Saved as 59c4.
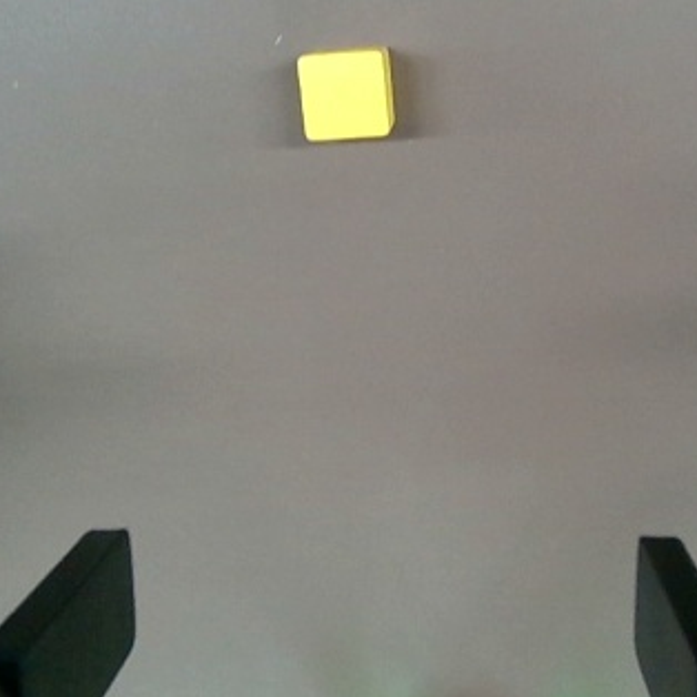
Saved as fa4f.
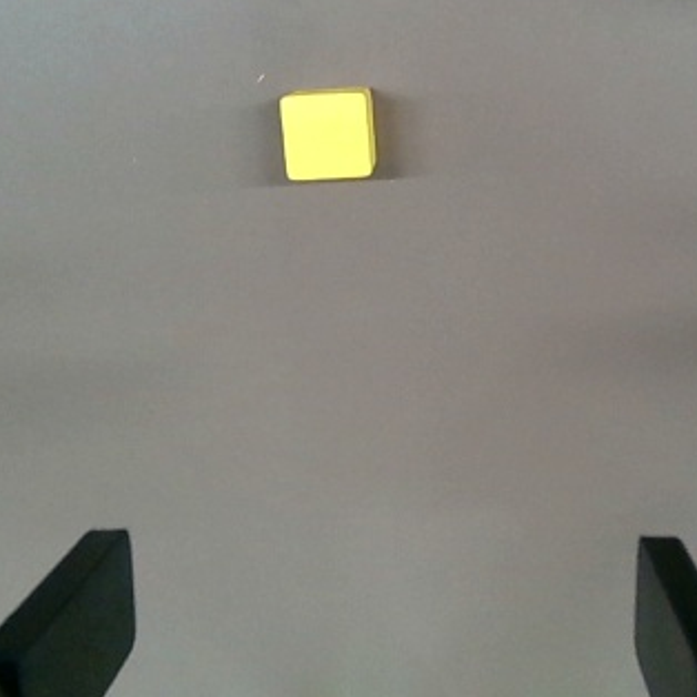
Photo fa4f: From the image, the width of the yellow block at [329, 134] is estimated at 5 centimetres.
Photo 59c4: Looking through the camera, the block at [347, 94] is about 50 centimetres away.
